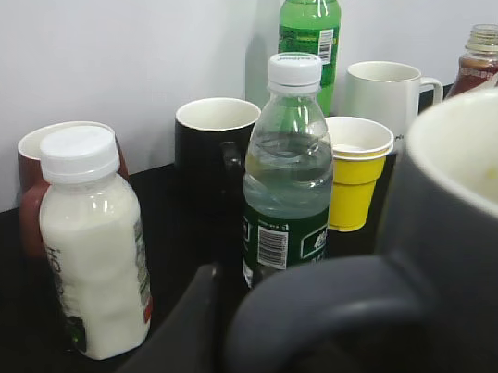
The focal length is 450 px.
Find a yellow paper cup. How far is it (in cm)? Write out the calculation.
Position in the image: (362, 142)
Edges: (360, 119), (363, 225)
Span in pixels = √((363 - 360)² + (225 - 119)²) = 106 px
True span ≈ 9.7 cm
Distance from the camera = focal length × true span / span in pixels = 450 × 9.7 / 106 = 41.2 cm
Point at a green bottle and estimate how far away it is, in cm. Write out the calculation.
Position in the image: (311, 10)
Edges: (280, 41), (337, 43)
Span in pixels = √((337 - 280)² + (43 - 41)²) = 57 px
True span ≈ 5.7 cm
Distance from the camera = focal length × true span / span in pixels = 450 × 5.7 / 57 = 45.0 cm
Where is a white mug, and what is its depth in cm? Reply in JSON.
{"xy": [383, 89], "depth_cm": 51.0}
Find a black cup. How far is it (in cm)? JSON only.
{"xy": [214, 189], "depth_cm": 40.5}
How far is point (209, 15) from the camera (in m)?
0.478
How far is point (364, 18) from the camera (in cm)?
58.7
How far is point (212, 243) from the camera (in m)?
0.380
